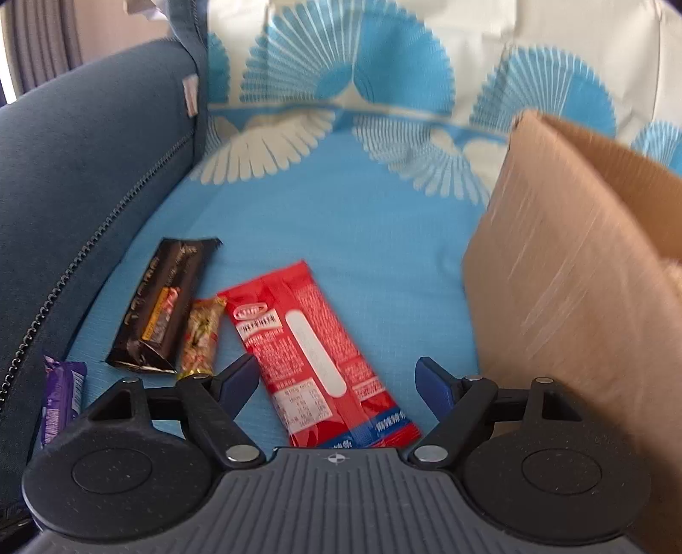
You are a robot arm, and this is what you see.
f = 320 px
**Question:** From this vantage point, how far off is the cardboard box seen at (575, 277) in cm?
**Answer:** 9.4

**Question:** From the camera's point of view, which is nearer: the patterned blue-and-cream cloth seen at (341, 63) or the red pack seen at (315, 354)?
**Answer:** red pack

**Question:** How far away from the viewer does the black bar seen at (163, 307) sit in cm?
**Answer:** 17.8

**Question:** How far back from the lens is the candy seen at (202, 336) in cm?
**Answer:** 16.8

**Question:** Work out how far the point at (488, 160) is from the camera's viewpoint. In cm, please.
**Answer:** 35.3

